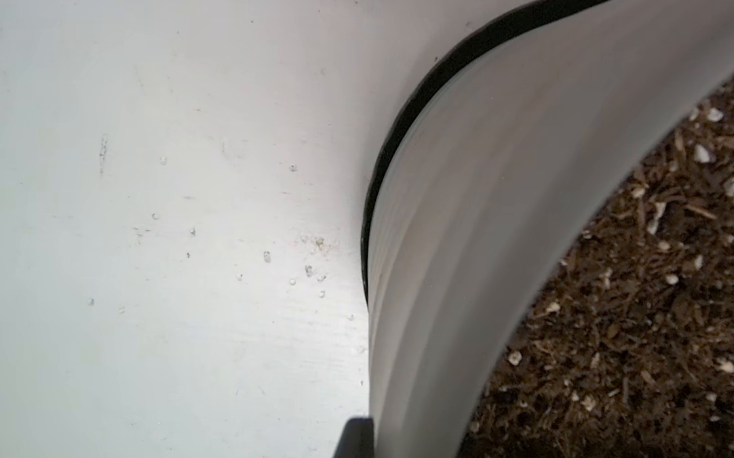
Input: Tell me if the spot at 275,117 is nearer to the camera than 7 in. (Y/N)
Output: N
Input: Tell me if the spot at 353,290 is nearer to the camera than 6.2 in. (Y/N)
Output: N
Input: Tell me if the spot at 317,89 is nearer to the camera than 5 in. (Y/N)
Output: N
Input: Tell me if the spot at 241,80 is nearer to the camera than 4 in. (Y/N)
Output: N
